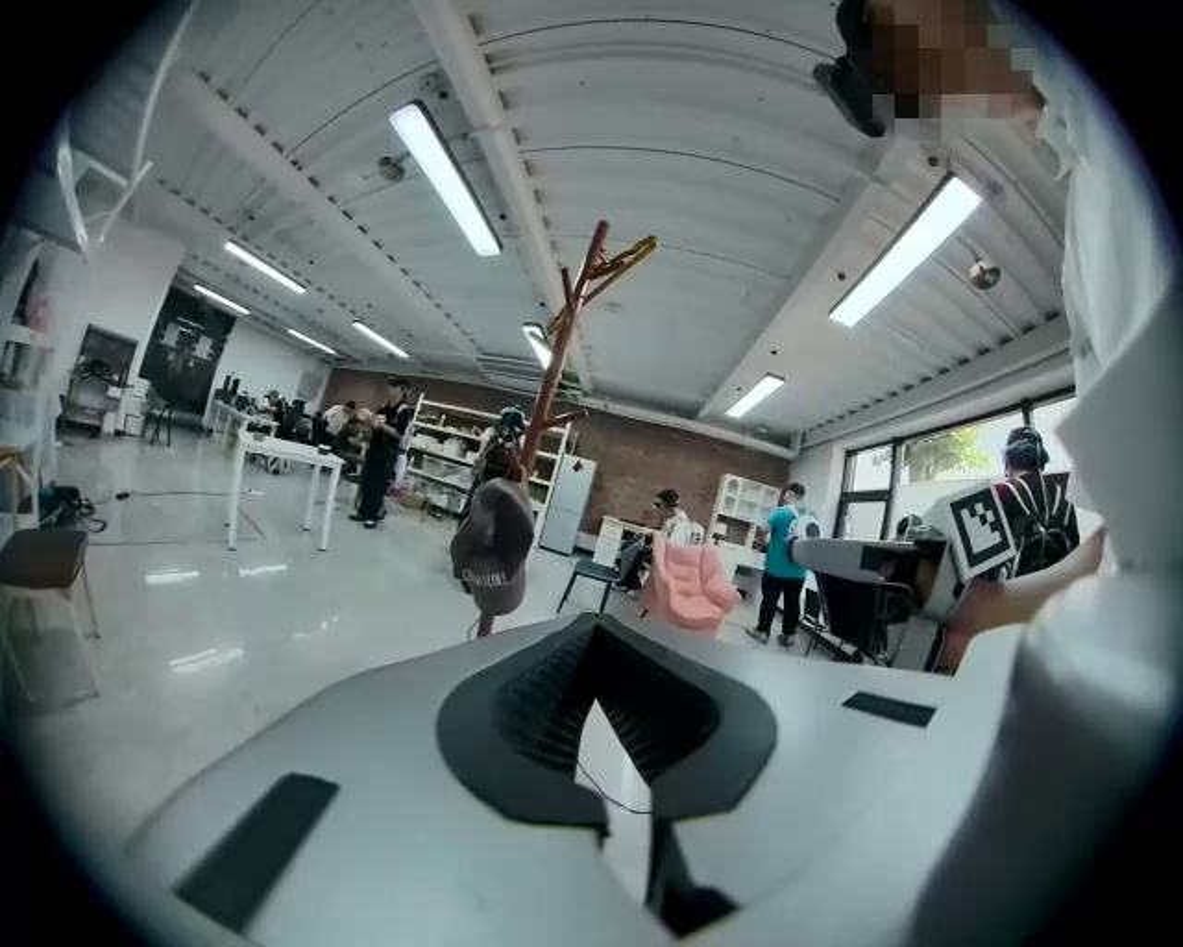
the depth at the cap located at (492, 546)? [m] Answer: about 0.464 m
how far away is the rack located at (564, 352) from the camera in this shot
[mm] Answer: about 568 mm
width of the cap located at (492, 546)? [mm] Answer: about 129 mm
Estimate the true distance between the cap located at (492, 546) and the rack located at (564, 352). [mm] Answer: about 419 mm
